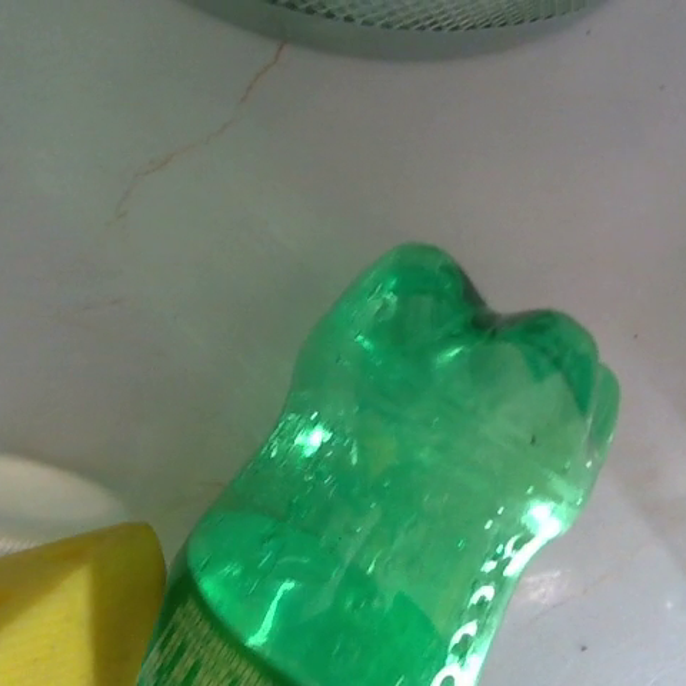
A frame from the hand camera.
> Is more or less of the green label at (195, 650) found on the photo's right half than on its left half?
less
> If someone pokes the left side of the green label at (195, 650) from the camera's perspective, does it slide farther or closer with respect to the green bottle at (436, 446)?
closer
